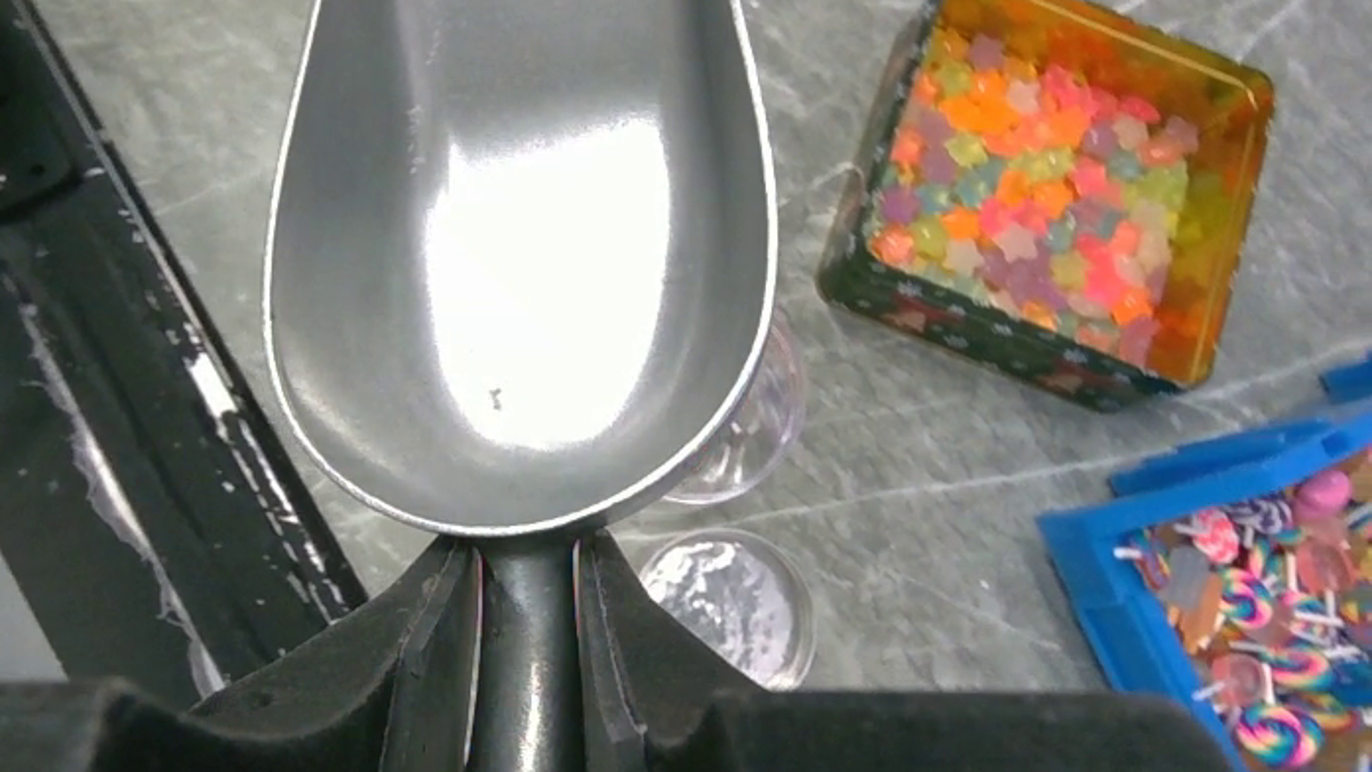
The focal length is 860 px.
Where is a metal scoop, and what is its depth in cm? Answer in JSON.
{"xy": [524, 231], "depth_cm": 15.1}
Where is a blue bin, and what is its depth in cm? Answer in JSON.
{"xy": [1237, 467], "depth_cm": 32.0}
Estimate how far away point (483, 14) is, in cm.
14.9
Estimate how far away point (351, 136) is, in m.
0.144
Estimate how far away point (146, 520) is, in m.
0.378
